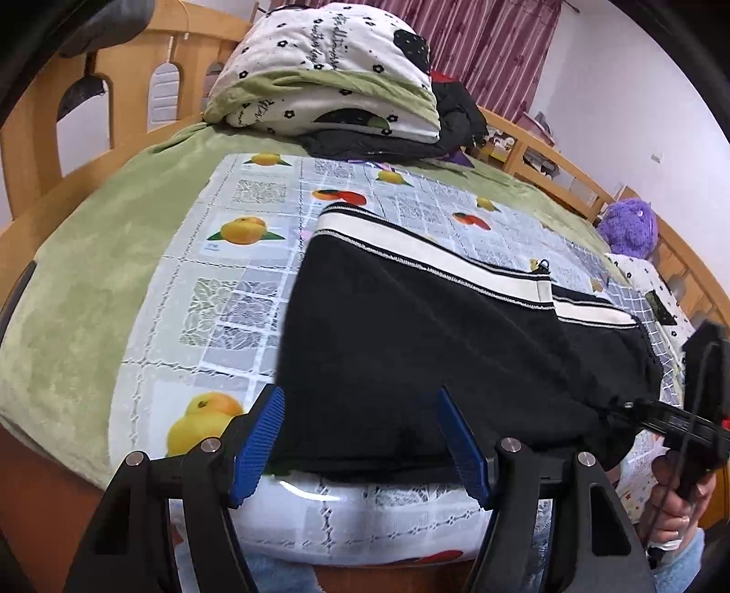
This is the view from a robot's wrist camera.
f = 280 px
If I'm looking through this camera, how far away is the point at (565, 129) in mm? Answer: Approx. 1488 millimetres
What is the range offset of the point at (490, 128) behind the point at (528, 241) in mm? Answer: Approx. 1095 millimetres
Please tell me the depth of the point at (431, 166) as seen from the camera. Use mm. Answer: Approx. 723 millimetres
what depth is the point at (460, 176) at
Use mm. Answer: Approx. 745 millimetres
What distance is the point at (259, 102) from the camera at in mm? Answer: Approx. 503 millimetres
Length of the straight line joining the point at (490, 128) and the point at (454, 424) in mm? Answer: Approx. 2306 millimetres
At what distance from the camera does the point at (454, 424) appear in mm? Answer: Approx. 94 millimetres
